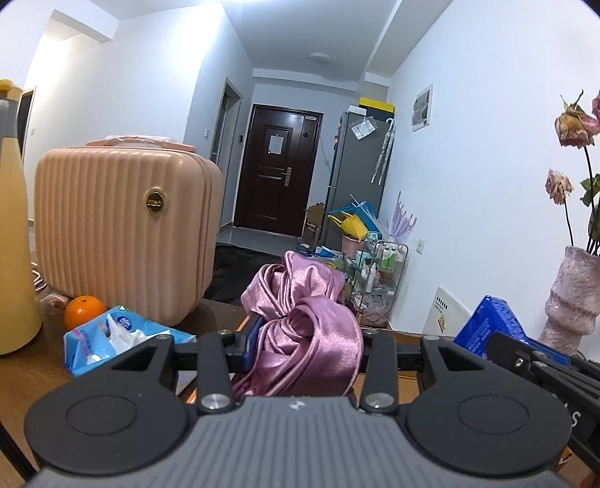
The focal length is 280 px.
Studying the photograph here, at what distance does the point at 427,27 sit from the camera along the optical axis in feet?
5.46

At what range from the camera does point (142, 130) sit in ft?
7.41

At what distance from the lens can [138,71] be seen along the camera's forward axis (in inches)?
83.14

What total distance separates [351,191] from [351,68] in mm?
2001

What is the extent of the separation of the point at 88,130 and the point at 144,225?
10.344 feet

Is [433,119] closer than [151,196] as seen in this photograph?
No

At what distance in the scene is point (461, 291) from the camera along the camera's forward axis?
112.3 centimetres

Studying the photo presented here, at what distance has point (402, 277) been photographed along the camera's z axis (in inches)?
75.40

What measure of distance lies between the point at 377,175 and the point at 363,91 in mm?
1411

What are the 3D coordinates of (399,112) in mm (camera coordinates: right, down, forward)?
(1028, -1411, 2487)

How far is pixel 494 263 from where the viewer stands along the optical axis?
3.002 feet

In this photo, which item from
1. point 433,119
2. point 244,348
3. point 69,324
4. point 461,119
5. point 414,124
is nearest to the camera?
point 244,348

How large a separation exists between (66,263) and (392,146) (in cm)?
291.5

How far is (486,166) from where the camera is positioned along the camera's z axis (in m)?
1.02

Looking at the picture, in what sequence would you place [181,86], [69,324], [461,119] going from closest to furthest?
1. [69,324]
2. [461,119]
3. [181,86]

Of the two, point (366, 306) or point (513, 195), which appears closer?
point (513, 195)

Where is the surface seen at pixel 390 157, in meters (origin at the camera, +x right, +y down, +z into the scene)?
(0.956, -0.973, 2.709)

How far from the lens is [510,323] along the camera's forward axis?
5.85 inches

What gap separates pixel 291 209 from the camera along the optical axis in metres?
4.63

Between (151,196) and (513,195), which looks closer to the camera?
(151,196)

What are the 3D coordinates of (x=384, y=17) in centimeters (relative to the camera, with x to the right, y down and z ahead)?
(81.0, -219.4, 187.4)

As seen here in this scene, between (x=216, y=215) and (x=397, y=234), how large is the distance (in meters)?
1.95

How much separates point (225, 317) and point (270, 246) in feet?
12.06
